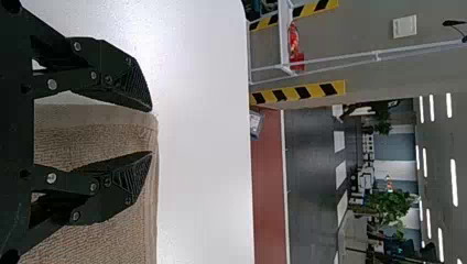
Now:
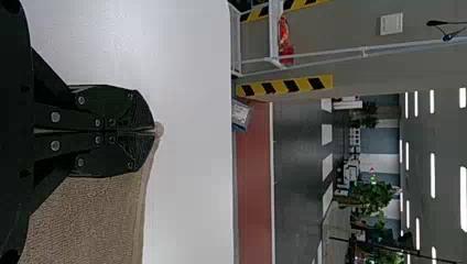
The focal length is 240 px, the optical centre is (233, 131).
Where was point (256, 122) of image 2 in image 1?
[267, 130]
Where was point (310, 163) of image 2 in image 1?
[323, 171]
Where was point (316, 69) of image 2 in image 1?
[328, 75]
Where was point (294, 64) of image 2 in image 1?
[305, 70]
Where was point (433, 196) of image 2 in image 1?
[455, 204]
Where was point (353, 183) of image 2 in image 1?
[368, 191]
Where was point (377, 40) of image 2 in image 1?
[390, 43]
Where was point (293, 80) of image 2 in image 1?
[305, 87]
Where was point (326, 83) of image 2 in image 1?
[338, 88]
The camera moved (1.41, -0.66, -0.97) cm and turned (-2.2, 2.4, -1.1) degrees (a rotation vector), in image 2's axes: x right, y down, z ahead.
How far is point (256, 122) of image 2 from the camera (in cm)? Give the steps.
In image 1: (267, 130)
Lens distortion: small
Corrected for the turn = (267, 130) rotated by (2.2, -2.4, 1.1) degrees = (257, 121)
Disparity in x = 257 − 256 = 1 px, too small to triangulate
Depth by eye ≈ 250.2 cm
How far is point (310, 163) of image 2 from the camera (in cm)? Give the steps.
In image 1: (323, 171)
Lens distortion: small
Corrected for the turn = (323, 171) rotated by (2.2, -2.4, 1.1) degrees = (311, 163)
Disparity in x = 311 − 310 = 1 px, too small to triangulate
Depth by eye ≈ 494.2 cm
